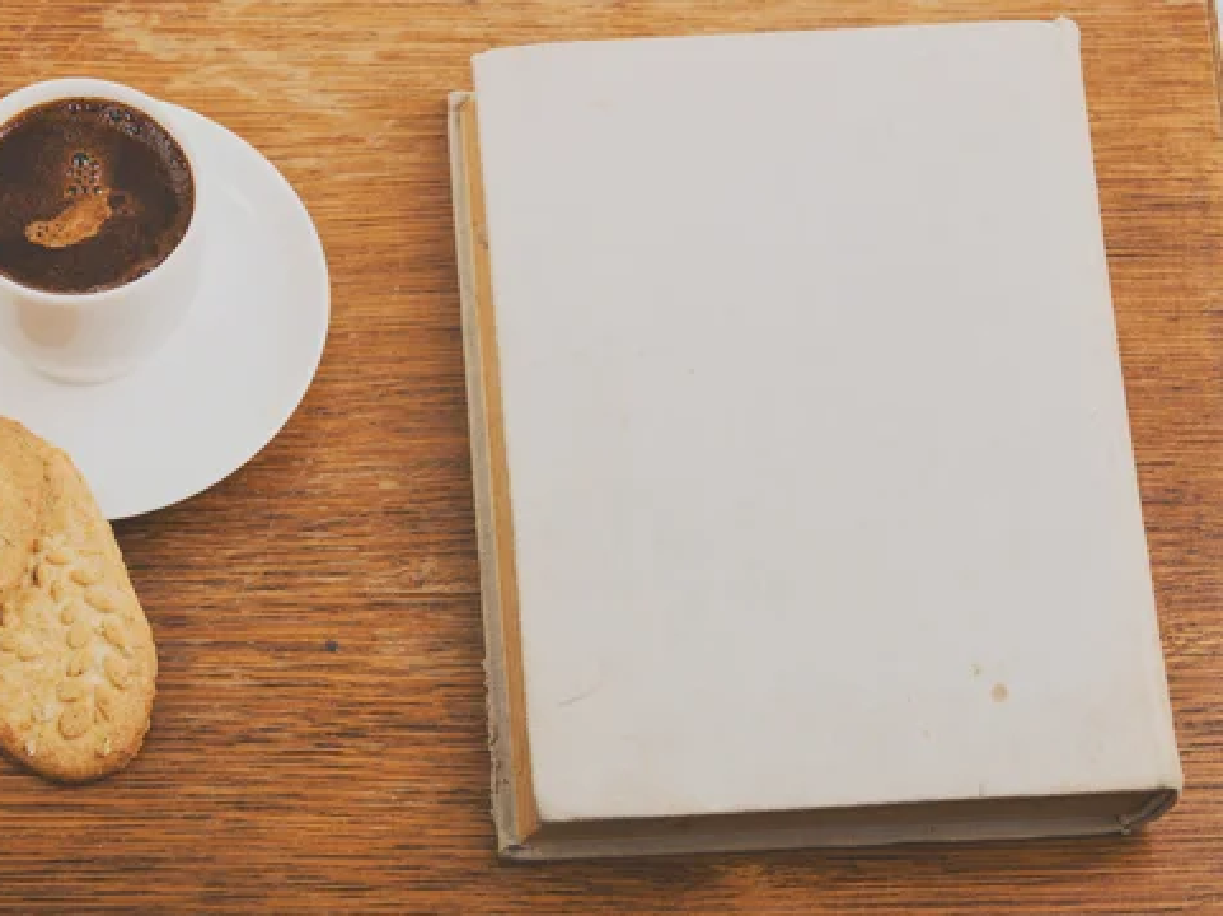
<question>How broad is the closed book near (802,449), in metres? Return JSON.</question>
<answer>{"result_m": 0.160}</answer>
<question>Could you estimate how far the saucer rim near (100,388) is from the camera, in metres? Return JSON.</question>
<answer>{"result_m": 0.635}</answer>
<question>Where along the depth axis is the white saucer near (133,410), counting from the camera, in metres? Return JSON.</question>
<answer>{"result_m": 0.633}</answer>
